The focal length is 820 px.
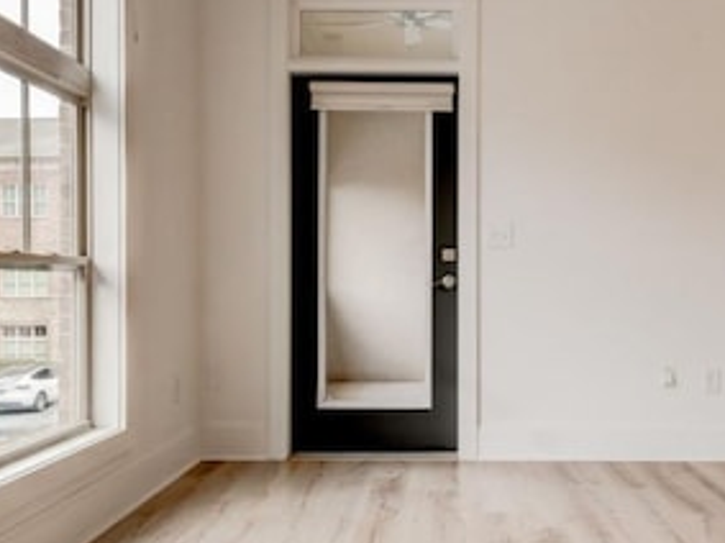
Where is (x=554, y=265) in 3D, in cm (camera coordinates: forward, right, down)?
(409, 99, -3)

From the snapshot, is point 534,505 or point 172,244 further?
point 172,244

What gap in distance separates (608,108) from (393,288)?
1.43 meters

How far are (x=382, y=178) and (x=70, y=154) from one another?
5.38ft

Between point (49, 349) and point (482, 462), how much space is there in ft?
6.91

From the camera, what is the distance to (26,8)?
2804 millimetres

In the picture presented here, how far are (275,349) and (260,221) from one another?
66 centimetres

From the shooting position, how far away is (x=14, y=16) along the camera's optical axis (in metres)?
2.72

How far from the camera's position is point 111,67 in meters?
3.29

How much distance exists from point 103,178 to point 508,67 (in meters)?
2.05

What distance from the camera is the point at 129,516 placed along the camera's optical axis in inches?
126

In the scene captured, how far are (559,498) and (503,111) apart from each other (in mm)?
1957

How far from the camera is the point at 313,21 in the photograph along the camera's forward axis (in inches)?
173

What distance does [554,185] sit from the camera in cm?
411

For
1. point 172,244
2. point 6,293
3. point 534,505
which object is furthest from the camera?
point 172,244

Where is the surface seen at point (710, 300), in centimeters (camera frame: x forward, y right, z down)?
(399, 178, 15)

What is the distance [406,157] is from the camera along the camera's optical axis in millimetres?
4318

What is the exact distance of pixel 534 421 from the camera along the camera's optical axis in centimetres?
406

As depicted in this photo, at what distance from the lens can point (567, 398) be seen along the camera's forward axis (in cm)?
405

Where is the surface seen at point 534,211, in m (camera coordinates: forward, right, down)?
(4.11, 0.88, -0.30)

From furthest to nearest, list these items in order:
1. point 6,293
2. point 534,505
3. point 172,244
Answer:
point 172,244
point 534,505
point 6,293

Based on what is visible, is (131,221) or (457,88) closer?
(131,221)

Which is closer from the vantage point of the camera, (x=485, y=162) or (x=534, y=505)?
(x=534, y=505)
